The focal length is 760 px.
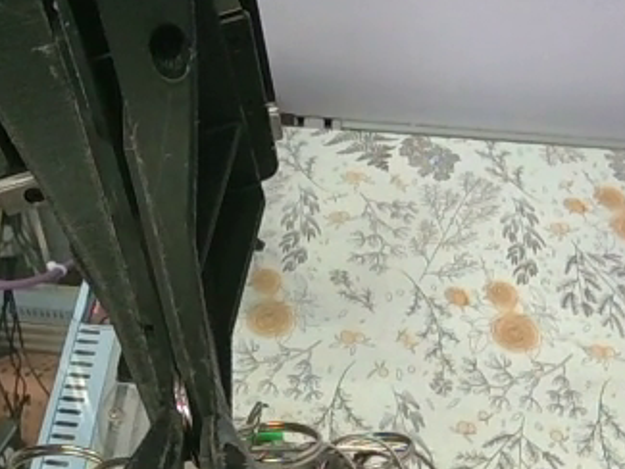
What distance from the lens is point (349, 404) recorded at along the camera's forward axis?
1.901 ft

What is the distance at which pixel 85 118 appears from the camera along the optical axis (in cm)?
14.4

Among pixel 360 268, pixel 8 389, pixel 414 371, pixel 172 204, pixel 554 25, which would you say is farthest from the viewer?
pixel 554 25

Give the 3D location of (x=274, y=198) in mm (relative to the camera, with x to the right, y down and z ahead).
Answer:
(-38, -33, 728)

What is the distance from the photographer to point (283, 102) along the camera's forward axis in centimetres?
87.2

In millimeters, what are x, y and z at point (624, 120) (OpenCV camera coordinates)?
(330, -119, 884)

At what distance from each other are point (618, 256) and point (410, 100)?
0.918 ft

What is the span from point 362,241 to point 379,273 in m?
0.041

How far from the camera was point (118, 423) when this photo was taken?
0.543 metres

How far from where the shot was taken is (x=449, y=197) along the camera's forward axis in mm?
751

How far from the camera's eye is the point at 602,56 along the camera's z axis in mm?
832

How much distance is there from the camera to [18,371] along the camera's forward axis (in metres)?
0.567

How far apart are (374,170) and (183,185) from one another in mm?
628

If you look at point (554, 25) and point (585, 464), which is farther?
point (554, 25)

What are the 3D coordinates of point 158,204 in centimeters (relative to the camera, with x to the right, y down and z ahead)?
(-3.0, -0.6, 14.7)

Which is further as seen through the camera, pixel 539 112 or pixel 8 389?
pixel 539 112

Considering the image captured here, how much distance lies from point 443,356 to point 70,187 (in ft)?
1.674

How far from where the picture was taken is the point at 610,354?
64.0cm

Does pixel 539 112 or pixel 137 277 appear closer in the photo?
pixel 137 277

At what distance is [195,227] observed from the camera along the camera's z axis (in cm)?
15.3

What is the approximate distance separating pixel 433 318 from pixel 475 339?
3.8 cm

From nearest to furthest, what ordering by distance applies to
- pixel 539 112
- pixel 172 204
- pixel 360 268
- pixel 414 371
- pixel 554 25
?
pixel 172 204, pixel 414 371, pixel 360 268, pixel 554 25, pixel 539 112

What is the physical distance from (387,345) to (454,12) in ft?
1.177
